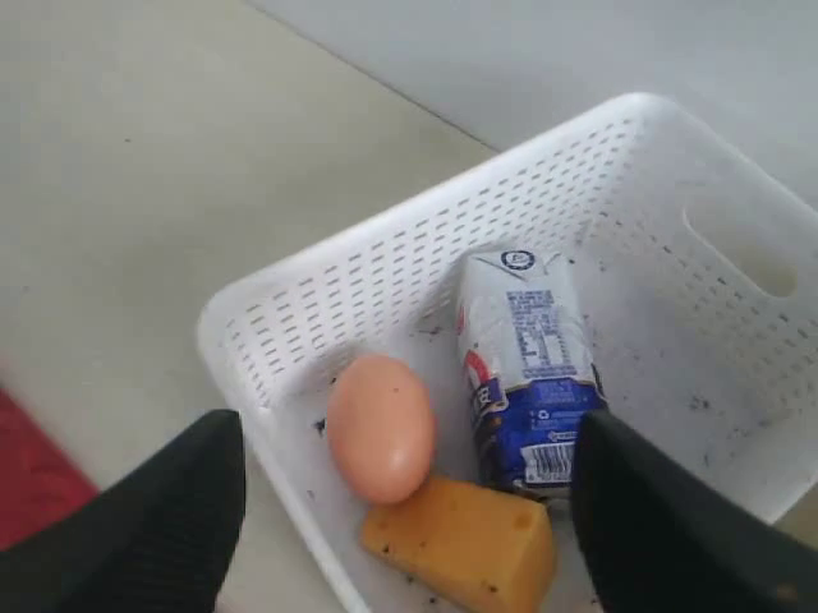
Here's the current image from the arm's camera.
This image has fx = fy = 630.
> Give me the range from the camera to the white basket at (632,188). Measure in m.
0.290 meters or so.
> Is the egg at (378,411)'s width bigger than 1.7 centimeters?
yes
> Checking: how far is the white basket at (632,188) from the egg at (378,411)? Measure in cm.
Approximately 15.9 centimeters.
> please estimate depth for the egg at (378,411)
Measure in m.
Its depth is about 0.222 meters.
